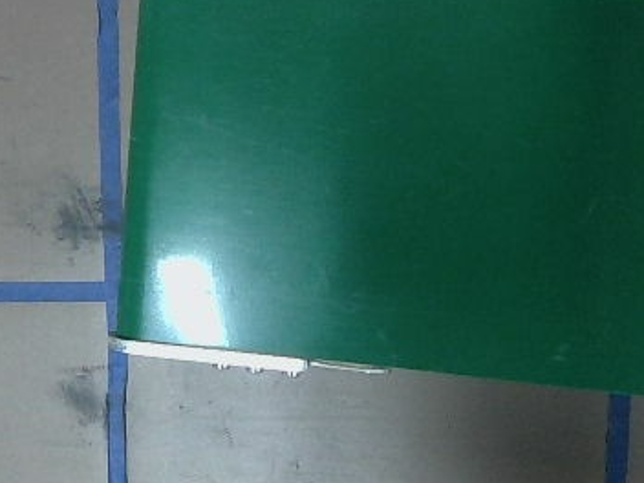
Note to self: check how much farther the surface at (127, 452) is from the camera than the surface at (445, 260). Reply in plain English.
About 3.3 inches.
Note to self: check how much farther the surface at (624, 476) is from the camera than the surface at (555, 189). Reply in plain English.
About 2.9 inches.
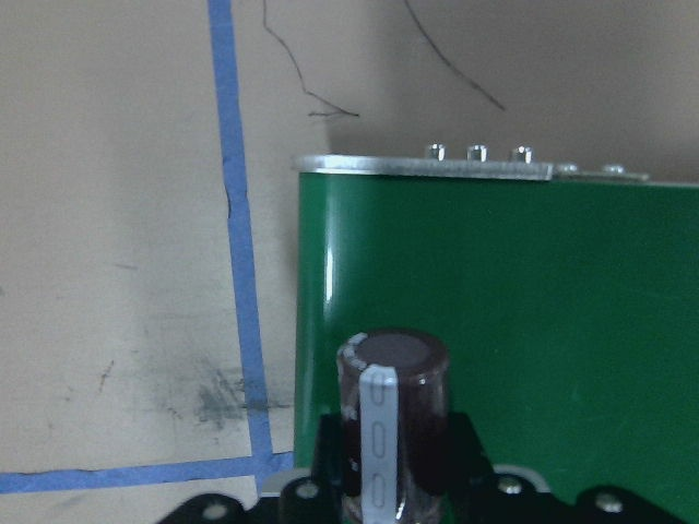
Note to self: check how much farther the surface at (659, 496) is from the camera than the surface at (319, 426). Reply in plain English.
About 1.3 inches.
